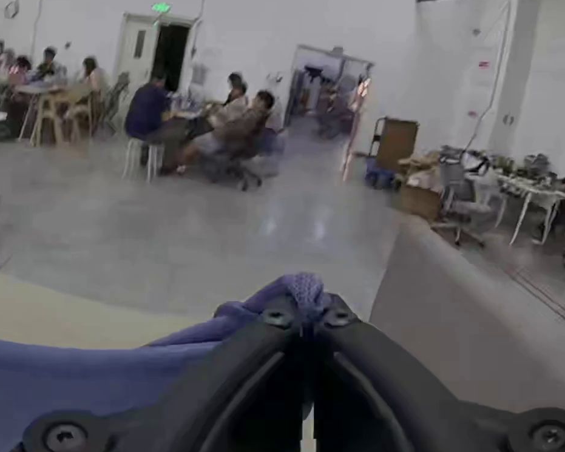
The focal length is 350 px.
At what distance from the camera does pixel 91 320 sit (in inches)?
42.61

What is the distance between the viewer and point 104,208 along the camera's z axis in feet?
9.498

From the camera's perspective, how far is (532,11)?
5005 millimetres

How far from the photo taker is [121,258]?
7.663ft

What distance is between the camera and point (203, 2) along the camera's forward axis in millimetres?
5394

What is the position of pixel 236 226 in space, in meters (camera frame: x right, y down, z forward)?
(-0.427, 0.007, 3.249)

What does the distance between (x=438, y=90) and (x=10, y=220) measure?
25.849ft

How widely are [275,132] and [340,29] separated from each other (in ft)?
8.446

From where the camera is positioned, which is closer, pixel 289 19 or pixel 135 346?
pixel 135 346

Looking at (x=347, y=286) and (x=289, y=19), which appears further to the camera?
(x=289, y=19)

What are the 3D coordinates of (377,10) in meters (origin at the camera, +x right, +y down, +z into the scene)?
(1.951, -4.346, 5.879)

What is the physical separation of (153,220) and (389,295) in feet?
7.710

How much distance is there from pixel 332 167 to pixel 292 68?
2146 millimetres

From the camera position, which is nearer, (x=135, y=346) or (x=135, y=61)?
(x=135, y=346)

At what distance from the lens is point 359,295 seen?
258.0 centimetres

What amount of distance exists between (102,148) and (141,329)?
3988 mm

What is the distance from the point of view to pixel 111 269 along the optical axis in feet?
7.154

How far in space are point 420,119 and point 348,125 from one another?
1691 millimetres

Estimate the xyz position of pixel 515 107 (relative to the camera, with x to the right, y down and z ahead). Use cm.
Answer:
(498.1, -230.1, 591.1)

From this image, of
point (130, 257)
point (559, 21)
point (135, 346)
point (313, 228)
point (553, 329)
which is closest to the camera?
point (553, 329)

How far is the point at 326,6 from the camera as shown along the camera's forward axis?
5.746 m

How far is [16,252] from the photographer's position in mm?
1959

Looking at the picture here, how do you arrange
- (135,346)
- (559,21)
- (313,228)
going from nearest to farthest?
1. (135,346)
2. (313,228)
3. (559,21)
